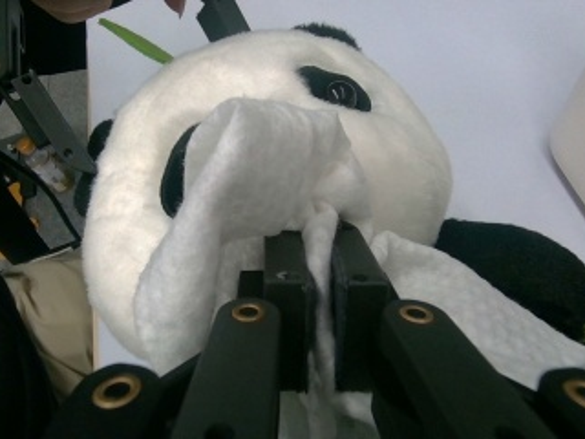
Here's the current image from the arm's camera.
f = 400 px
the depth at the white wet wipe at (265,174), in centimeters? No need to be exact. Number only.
8
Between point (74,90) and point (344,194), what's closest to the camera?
point (344,194)
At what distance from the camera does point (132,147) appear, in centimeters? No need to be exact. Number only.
14
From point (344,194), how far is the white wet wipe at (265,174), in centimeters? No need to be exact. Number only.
2
